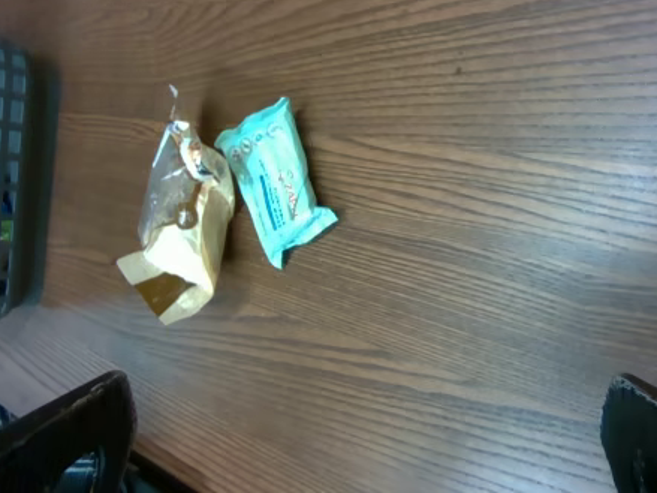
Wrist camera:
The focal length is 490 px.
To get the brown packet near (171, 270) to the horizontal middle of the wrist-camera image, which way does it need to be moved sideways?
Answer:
right
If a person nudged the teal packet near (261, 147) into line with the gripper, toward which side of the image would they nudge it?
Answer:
right
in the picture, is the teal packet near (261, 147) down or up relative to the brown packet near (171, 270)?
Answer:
up
